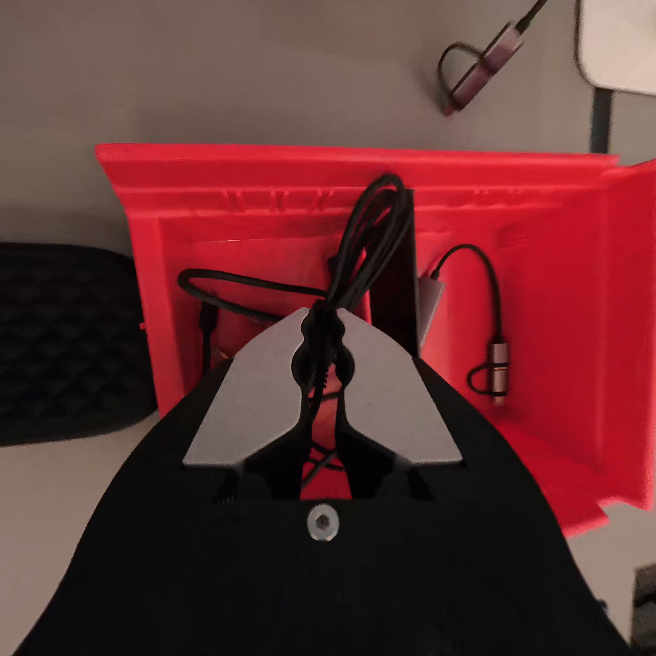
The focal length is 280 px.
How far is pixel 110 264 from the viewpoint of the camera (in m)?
0.18

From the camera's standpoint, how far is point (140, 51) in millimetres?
184

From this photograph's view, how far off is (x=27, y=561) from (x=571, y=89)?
23.10 inches

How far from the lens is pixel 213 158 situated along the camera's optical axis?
0.353 feet

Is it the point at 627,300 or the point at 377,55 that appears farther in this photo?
the point at 377,55

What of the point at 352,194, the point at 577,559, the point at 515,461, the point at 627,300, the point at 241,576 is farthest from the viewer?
the point at 577,559

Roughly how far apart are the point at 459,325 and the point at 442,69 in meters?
0.21

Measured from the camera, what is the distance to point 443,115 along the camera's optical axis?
0.23m

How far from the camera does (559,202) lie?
0.19 m

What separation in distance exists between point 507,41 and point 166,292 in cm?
26.8

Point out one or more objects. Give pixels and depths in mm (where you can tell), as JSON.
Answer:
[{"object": "short cable", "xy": [497, 370]}, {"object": "red bin", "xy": [551, 320], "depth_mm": 219}, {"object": "black mesh pouch", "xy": [60, 338]}, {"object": "looped black usb-c cable", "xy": [372, 241]}, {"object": "black divider", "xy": [393, 284], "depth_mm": 172}]

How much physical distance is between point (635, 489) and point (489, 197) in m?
0.21

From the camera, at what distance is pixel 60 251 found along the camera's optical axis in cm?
17.0

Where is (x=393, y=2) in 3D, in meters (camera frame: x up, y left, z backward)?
(0.250, -0.051, -0.215)

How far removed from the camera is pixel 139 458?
64mm

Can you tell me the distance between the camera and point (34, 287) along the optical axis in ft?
0.55

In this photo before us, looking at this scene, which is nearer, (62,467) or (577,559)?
(62,467)

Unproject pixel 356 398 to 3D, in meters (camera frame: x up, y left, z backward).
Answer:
(-0.021, -0.008, -0.081)
